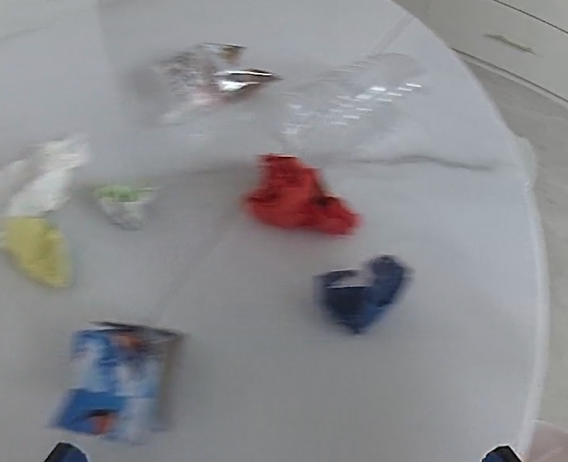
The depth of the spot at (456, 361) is 28.1 centimeters.
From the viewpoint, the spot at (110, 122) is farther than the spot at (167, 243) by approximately 8.5 centimeters.
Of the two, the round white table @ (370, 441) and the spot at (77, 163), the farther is the spot at (77, 163).
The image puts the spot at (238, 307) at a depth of 30.0 centimeters.
